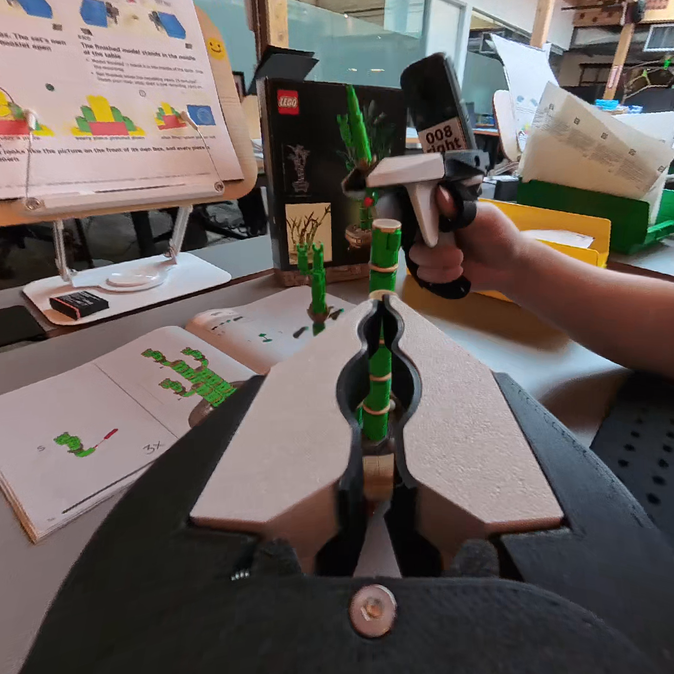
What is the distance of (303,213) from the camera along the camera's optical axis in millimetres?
555

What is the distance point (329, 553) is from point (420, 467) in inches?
8.31

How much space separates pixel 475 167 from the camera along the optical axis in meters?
0.273

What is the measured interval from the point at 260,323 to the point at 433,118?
0.975 feet

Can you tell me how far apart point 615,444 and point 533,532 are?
308 millimetres

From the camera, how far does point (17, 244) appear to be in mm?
2576

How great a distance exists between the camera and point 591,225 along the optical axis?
0.608 m

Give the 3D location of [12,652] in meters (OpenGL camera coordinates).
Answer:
(-0.157, -0.156, -0.217)

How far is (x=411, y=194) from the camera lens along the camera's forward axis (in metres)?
0.252

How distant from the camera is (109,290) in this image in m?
0.568

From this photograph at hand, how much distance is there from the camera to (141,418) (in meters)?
0.358

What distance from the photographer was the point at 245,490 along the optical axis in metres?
0.072

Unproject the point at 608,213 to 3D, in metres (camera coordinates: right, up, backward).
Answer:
(0.532, 0.241, -0.702)

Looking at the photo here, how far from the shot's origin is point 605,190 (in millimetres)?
699

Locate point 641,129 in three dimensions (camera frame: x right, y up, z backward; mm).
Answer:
(552, 374, -642)

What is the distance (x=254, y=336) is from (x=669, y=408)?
0.422m

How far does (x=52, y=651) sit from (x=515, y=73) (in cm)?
166.8

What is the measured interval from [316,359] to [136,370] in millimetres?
364
